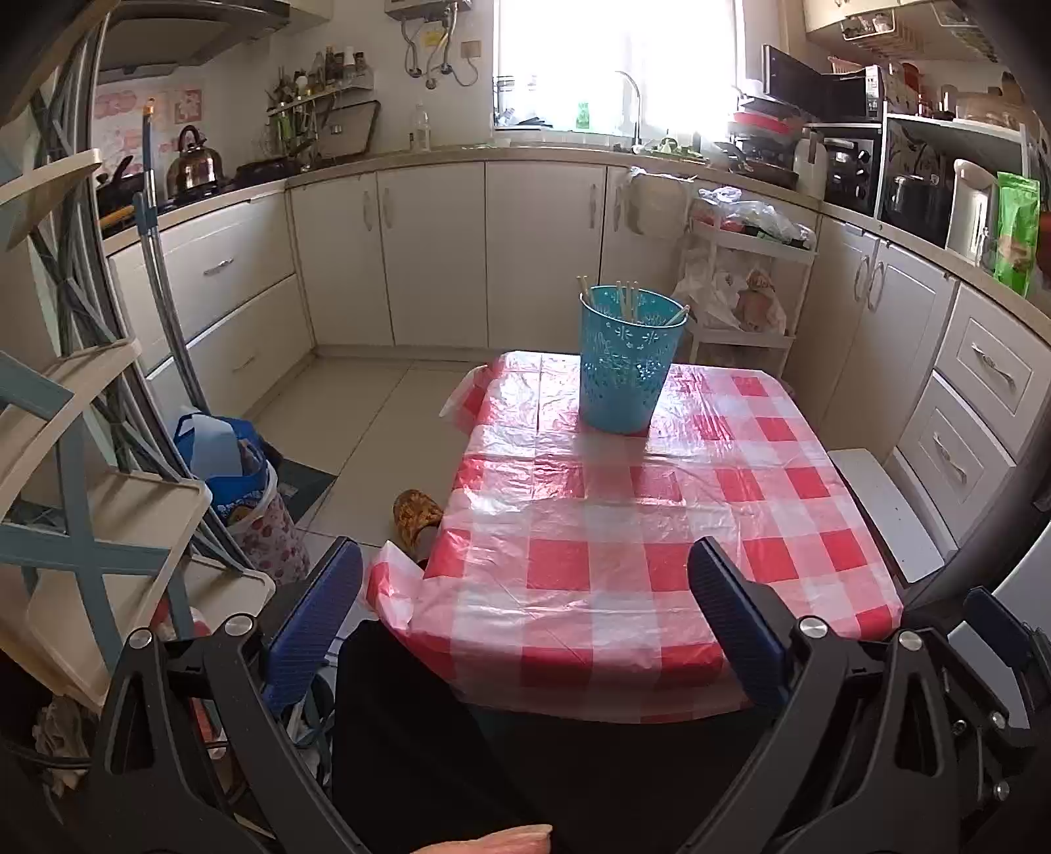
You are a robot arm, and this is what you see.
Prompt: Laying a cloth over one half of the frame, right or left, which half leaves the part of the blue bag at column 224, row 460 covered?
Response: Left.

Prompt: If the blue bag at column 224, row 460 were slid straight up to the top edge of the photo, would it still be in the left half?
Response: Yes.

